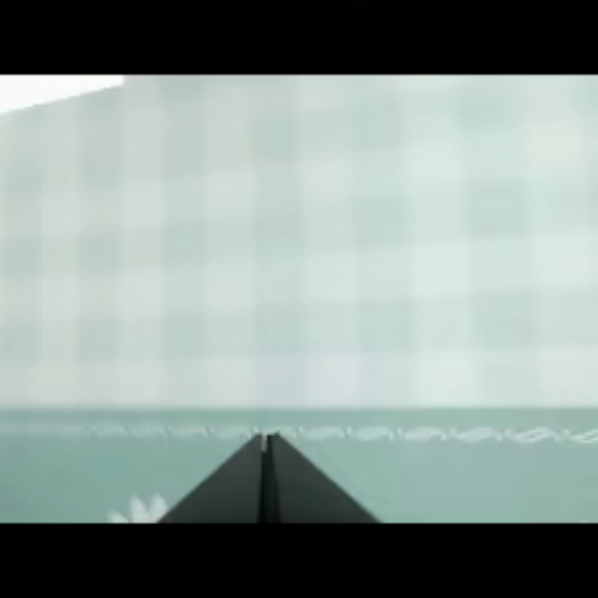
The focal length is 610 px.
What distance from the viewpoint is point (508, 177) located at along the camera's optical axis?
1.436 feet

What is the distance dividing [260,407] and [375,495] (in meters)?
0.110

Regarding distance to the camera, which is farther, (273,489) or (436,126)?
(436,126)

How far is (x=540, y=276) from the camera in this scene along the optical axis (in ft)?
1.406

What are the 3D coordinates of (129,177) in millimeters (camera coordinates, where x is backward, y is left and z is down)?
(-532, 113, -135)

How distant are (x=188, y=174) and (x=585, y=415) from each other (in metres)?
0.352

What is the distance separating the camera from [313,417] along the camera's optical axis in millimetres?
473

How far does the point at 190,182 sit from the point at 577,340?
0.319 metres

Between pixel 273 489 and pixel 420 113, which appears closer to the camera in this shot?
pixel 273 489

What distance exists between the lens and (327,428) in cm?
46.8

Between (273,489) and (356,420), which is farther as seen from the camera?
(356,420)

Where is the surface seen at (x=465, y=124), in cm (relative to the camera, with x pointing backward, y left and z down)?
(-45.0, -15.1, -15.3)

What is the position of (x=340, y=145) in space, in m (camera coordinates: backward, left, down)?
(-0.478, -0.063, -0.146)

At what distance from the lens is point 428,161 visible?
45.6 centimetres

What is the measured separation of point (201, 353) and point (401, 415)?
0.548 ft

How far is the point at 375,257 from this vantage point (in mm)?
465

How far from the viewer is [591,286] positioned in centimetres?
41.8

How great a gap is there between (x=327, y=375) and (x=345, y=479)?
7.9 centimetres

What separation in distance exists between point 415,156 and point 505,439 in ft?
0.709

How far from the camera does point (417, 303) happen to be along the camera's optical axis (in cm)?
45.5

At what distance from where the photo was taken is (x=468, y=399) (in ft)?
1.432
